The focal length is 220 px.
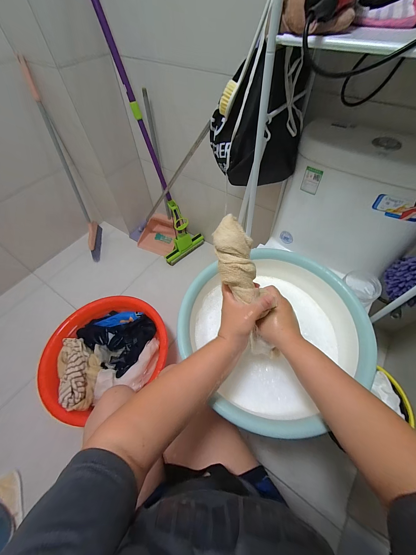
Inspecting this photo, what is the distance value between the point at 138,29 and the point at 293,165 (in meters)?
0.81

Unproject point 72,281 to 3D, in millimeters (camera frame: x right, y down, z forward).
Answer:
(-787, 24, 1273)

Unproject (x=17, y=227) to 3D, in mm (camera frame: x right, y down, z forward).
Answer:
(-1134, -297, 1301)

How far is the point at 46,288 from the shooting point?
128.8 cm

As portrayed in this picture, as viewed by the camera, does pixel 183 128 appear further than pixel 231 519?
Yes

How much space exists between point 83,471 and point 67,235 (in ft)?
5.22

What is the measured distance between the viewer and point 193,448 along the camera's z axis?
18.81 inches

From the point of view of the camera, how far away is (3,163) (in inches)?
43.49

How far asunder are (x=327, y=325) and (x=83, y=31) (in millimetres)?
1330

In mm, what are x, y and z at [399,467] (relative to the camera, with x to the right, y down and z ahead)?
(202, 201, 231)

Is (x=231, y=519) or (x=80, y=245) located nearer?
(x=231, y=519)

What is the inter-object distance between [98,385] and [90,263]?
2.510ft

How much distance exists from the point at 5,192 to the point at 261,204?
1341mm

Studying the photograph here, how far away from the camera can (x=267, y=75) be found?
1.367 feet

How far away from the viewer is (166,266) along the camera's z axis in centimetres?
127.5

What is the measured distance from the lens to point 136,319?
954 millimetres

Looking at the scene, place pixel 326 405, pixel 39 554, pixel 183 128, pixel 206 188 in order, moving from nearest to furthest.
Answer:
pixel 39 554, pixel 326 405, pixel 183 128, pixel 206 188

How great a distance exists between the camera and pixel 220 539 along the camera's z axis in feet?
0.72

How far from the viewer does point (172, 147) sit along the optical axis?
1118 mm

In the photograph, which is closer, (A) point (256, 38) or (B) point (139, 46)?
(A) point (256, 38)

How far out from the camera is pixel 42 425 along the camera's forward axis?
936 mm

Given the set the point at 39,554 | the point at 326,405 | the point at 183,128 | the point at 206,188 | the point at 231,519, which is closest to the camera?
the point at 39,554

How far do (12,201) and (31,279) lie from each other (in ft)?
1.47
